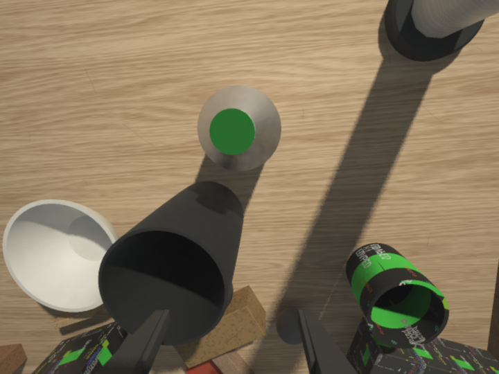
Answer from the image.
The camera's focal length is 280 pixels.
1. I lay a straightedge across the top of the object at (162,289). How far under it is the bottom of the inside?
about 6.1 inches
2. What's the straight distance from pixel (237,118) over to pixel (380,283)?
about 8.5 inches
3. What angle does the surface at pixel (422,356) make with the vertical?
about 0 degrees
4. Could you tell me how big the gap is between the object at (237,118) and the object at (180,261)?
about 1.6 inches
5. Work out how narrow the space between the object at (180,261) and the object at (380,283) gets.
about 5.3 inches
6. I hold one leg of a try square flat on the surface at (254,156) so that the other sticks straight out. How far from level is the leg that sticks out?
about 36 degrees
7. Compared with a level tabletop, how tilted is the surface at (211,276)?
about 89 degrees
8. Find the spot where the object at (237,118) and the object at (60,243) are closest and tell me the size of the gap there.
about 5.8 inches
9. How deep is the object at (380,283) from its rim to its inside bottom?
about 3.3 inches
